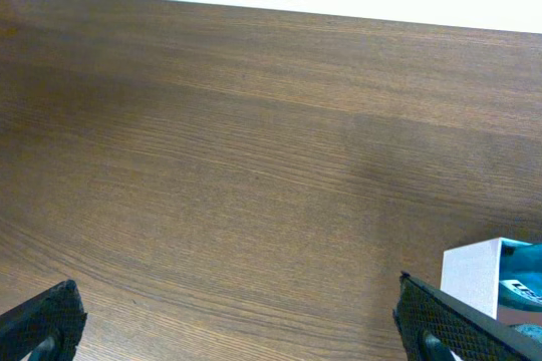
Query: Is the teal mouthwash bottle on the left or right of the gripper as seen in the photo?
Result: Right, judging by the image.
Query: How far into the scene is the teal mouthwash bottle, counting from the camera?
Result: 21.9 cm or so.
